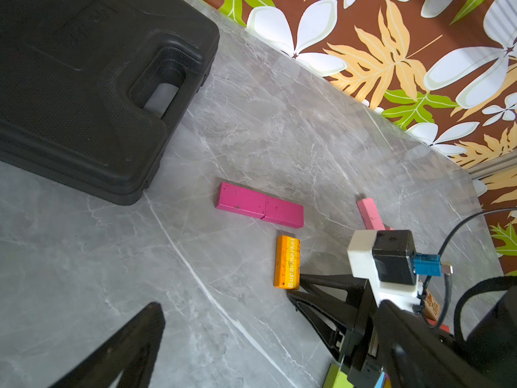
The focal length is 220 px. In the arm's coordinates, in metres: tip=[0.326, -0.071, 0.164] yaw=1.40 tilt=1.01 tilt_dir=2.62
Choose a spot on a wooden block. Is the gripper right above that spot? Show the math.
Wooden block: at (430, 304)
Where the gripper would land: (193, 309)
Error right in the picture ≈ 0.390 m
Error up in the picture ≈ 0.002 m
Picture right, in the arm's axes = (cos(yaw), sin(yaw)) = (cos(1.40), sin(1.40)) = (0.170, 0.985)
Picture up, in the arm's axes = (-sin(yaw), cos(yaw)) = (-0.985, 0.170)
Move = error right × picture right + error up × picture up = 0.390 × (0.170, 0.985) + 0.002 × (-0.985, 0.170) = (0.064, 0.384) m
Goal = tip + move = (0.326, -0.071) + (0.064, 0.384) = (0.390, 0.313) m
Distance to move = √(0.064² + 0.384²) = 0.389 m
Lined up (within 0.02 m)? 0.389 ≥ 0.02, so no
